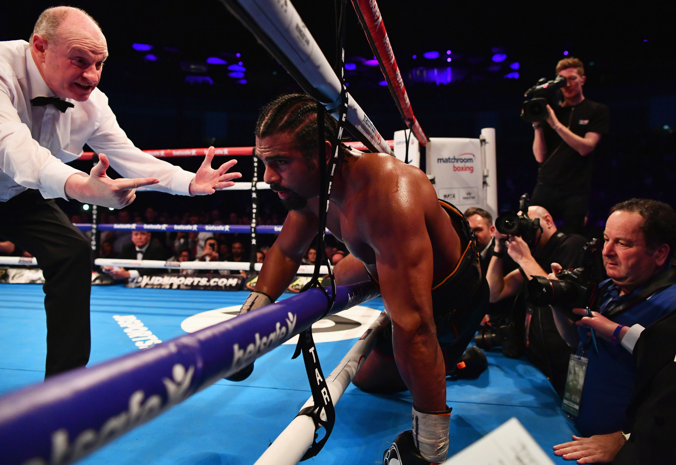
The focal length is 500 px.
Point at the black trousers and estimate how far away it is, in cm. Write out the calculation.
Location: (563, 206)
Edge pixels: (534, 188), (584, 219)
Apparent size = sqrt((584 - 534)^2 + (219 - 188)^2) = 59 px
Actual size ≈ 29.0 cm
Depth = focal length * actual size / apparent size = 500 * 29.0 / 59 = 245.8 cm
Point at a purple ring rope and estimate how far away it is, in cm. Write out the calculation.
Location: (184, 227)
Edge pixels: (74, 225), (330, 233)
Apparent size = sqrt((330 - 74)^2 + (233 - 225)^2) = 256 px
Actual size ≈ 186.9 cm
Depth = focal length * actual size / apparent size = 500 * 186.9 / 256 = 365.0 cm
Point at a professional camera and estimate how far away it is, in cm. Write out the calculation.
Location: (570, 284)
Edge pixels: (538, 306), (600, 261)
Apparent size = sqrt((600 - 538)^2 + (306 - 261)^2) = 77 px
Actual size ≈ 25.1 cm
Depth = focal length * actual size / apparent size = 500 * 25.1 / 77 = 163.0 cm
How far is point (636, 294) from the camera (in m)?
1.54
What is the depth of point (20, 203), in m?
1.63
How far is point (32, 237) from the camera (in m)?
1.62
